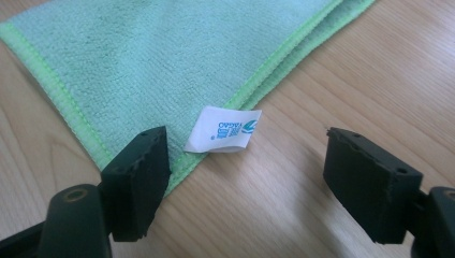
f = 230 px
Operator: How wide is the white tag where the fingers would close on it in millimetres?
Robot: 26
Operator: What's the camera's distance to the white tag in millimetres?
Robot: 100
